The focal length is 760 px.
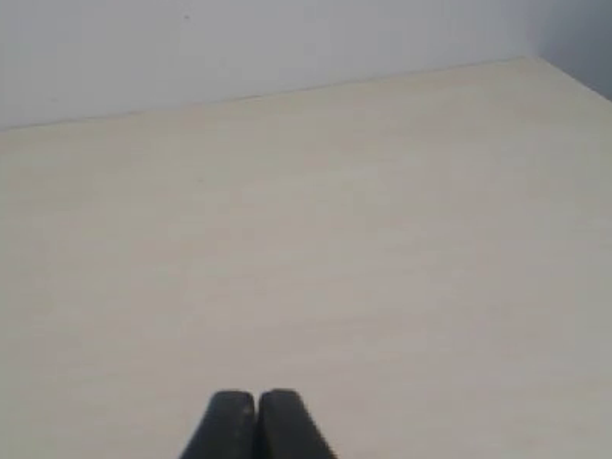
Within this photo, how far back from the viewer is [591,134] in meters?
0.611

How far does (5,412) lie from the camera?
0.370 meters

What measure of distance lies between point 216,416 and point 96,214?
0.440 m

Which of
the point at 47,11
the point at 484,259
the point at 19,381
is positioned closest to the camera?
the point at 19,381

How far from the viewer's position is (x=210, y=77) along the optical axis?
26.23 inches

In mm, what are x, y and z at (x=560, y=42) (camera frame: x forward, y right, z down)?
(732, 235, -174)

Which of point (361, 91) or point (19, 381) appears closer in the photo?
point (19, 381)

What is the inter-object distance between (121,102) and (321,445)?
0.602 m

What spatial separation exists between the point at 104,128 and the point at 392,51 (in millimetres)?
266

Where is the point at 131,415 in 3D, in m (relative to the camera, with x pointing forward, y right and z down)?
(0.368, -0.086, 0.091)

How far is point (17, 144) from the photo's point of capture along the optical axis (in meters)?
0.622

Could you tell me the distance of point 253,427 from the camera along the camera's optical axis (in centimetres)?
10.2

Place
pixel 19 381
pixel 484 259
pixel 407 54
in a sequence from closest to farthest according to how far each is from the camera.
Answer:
pixel 19 381, pixel 484 259, pixel 407 54

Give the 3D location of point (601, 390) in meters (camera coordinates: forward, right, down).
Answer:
(0.378, 0.141, 0.077)

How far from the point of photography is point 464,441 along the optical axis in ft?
1.158

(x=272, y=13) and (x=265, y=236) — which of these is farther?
(x=272, y=13)

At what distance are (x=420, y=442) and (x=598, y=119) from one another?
1.256 feet

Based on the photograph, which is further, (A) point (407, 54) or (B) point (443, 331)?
(A) point (407, 54)

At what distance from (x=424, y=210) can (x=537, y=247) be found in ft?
0.251

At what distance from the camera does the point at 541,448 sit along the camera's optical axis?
34.9 cm

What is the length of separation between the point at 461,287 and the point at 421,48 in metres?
0.321

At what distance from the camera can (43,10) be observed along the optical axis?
0.598 metres

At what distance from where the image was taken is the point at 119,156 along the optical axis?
597 mm
